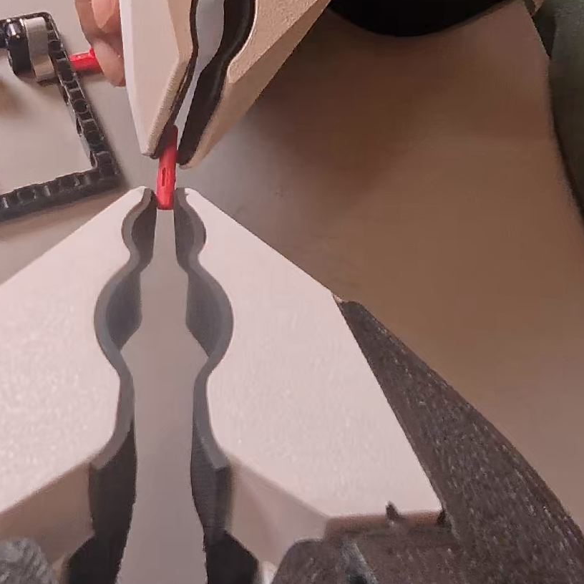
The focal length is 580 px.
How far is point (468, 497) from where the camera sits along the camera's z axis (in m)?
0.075

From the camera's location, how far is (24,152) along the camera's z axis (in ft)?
0.682

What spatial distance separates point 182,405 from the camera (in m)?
0.200

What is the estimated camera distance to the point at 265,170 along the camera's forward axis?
0.244 m
